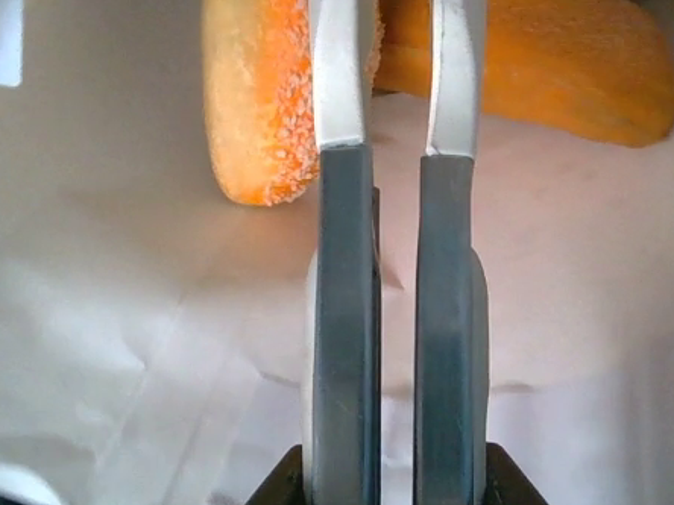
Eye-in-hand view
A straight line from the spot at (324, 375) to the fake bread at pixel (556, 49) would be 12 cm long.
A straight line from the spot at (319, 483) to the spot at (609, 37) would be 14 cm long.
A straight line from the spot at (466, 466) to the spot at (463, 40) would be 6 cm long.
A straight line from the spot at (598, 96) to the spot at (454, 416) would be 11 cm long.
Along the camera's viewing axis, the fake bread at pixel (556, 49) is 15 cm out.
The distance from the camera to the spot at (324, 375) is 8 cm.
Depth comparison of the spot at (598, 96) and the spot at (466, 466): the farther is the spot at (598, 96).
